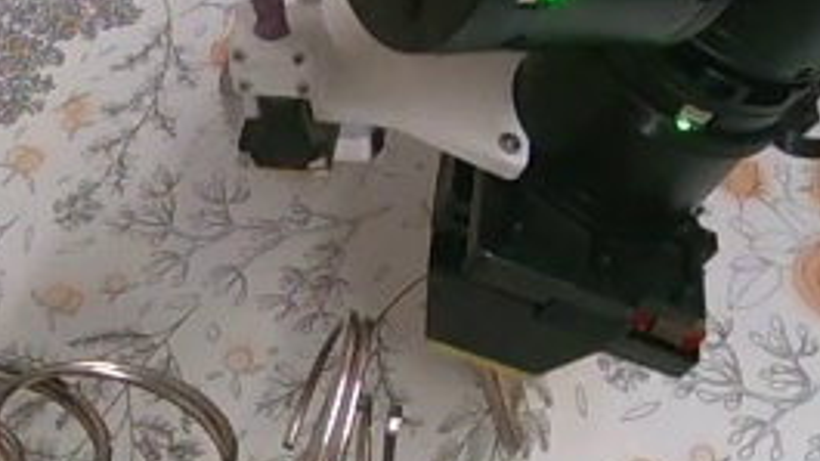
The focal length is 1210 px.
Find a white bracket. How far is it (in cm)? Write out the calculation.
Pixel: (360, 85)
Opposite edges: (232, 32), (527, 143)
Span in pixels = √((527 − 232)² + (143 − 32)²) = 315 px
True span ≈ 7.7 cm
Depth = focal length × true span / span in pixels = 1210 × 7.7 / 315 = 29.6 cm
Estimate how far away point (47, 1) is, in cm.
52.3
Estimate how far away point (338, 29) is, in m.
0.292
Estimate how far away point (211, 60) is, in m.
0.495
